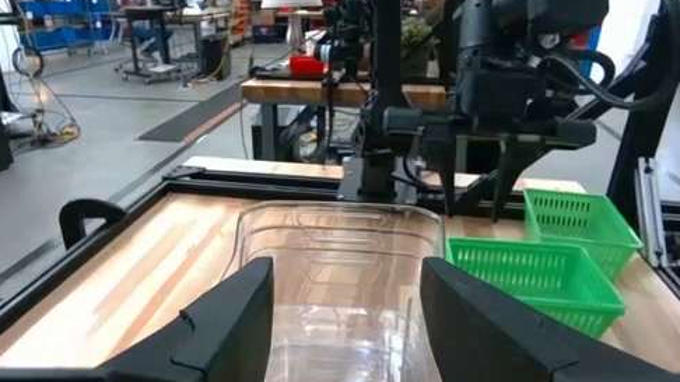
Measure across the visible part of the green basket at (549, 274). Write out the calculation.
Actual size ≈ 15.3 cm
Opposite edges: (485, 239), (623, 312)
Size in the image = √((623 − 485)² + (312 − 239)²) = 156 px
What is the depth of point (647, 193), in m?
0.625
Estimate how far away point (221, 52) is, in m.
5.425
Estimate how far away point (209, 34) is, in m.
5.387
